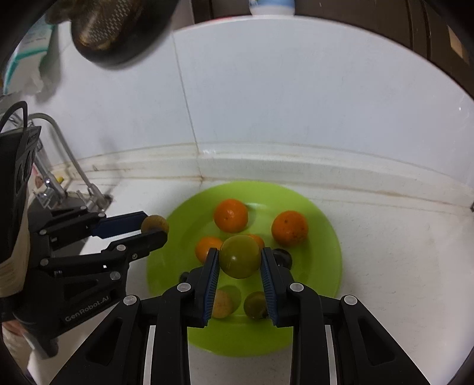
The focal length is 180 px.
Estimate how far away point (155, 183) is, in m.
0.320
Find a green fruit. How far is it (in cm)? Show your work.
Pixel: (239, 253)
Edge pixels: (239, 234), (239, 278)
Size in the image = 278 − 234 = 44 px
Physical size ≈ 2.8 cm
Distance from the camera = focal length × physical size / size in the image = 180 × 2.8 / 44 = 11.5 cm
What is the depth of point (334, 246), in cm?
17.8
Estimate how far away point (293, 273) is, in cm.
17.7
